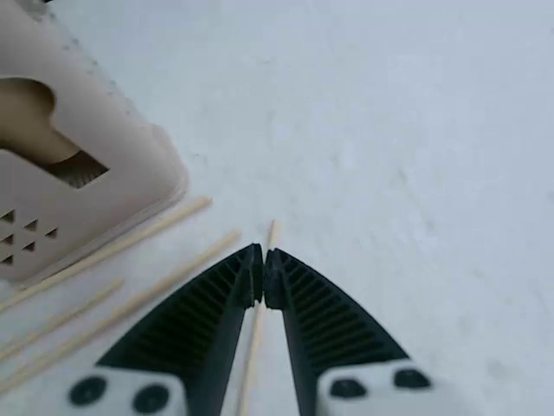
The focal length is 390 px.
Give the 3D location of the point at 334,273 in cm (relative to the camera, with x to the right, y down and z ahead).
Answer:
(3.8, 4.3, 23.7)

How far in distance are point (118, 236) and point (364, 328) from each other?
0.727ft

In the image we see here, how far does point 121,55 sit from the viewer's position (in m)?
0.35

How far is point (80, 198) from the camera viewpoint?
8.88 inches

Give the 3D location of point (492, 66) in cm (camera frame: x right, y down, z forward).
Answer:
(15.0, -9.2, 26.8)

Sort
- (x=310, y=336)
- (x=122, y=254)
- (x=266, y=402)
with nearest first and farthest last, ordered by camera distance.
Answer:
1. (x=310, y=336)
2. (x=266, y=402)
3. (x=122, y=254)

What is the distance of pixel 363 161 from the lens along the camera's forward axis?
0.857 ft

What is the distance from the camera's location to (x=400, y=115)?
0.27m

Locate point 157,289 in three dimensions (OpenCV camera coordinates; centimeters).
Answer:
(-7.4, 5.7, 25.6)

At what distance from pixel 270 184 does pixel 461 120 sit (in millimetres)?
132

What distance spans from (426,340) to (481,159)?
11.5 centimetres

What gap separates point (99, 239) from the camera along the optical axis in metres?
0.27

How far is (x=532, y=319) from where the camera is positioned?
20.5 cm

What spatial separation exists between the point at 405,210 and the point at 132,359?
0.20 m

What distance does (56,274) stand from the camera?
0.27 metres

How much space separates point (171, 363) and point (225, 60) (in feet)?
0.93

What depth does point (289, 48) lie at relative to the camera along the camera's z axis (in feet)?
1.03

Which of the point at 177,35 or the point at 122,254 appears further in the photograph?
the point at 177,35

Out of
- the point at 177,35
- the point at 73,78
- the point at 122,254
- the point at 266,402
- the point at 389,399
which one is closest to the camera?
the point at 389,399

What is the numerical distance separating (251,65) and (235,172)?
0.10 m

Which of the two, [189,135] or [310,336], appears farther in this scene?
[189,135]

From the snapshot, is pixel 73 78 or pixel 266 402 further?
pixel 266 402

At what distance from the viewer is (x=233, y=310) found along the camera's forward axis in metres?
0.11
